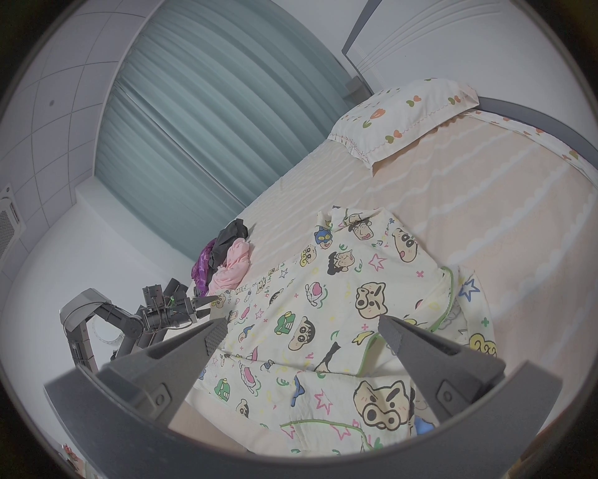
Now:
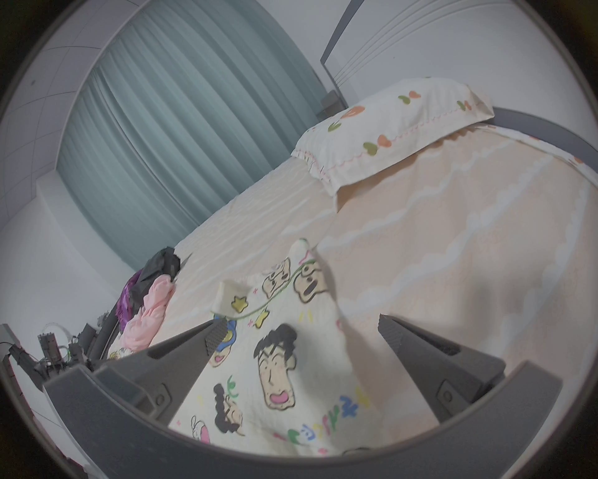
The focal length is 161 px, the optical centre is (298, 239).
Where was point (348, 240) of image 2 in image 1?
[380, 188]
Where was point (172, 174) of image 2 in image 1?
[216, 164]
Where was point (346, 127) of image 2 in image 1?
[374, 125]
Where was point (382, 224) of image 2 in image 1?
[396, 179]
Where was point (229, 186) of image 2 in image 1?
[269, 170]
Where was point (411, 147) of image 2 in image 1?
[415, 135]
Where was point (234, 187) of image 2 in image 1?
[274, 170]
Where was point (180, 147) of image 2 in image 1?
[222, 140]
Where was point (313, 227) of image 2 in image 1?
[360, 185]
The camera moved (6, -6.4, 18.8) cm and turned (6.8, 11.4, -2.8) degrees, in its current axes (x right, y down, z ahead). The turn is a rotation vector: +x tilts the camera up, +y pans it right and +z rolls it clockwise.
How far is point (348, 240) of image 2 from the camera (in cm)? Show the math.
Match in image 1: (380, 188)
Lens distortion: too large to triangulate
Estimated depth ≈ 16.5 cm
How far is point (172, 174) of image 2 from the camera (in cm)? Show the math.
Match in image 1: (216, 164)
Lens distortion: too large to triangulate
Estimated depth ≈ 118.9 cm
